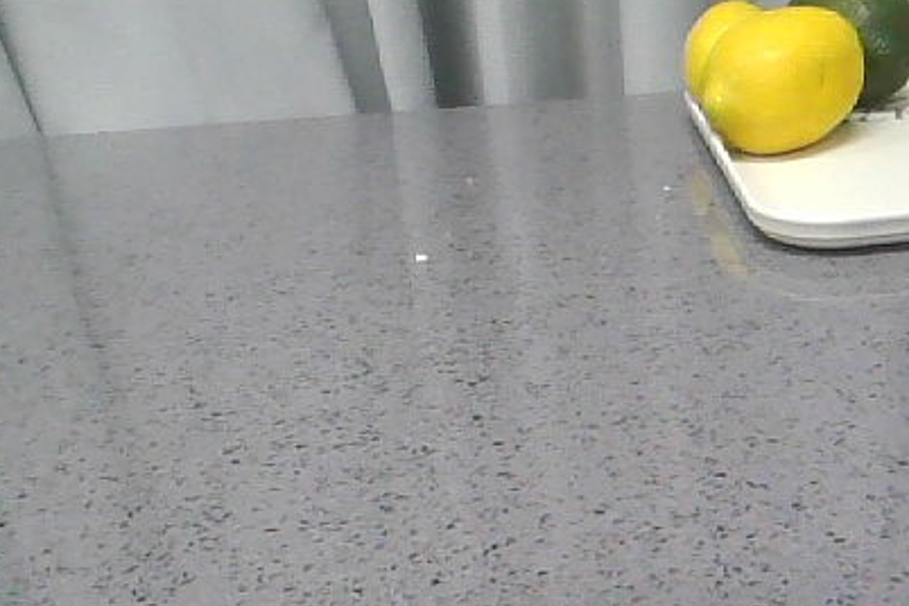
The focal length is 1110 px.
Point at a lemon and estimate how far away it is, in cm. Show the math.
Location: (783, 75)
Opposite edges: (702, 80), (862, 80)
Span in the image = 862 - 702 = 160 px
Real span: about 7.5 cm
Distance = focal length * real span / span in the image = 1110 * 7.5 / 160 = 52.0 cm
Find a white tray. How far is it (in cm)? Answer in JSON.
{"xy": [898, 175], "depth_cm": 48.4}
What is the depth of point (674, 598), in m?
0.234
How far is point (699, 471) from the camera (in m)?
0.277
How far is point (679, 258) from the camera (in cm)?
41.5
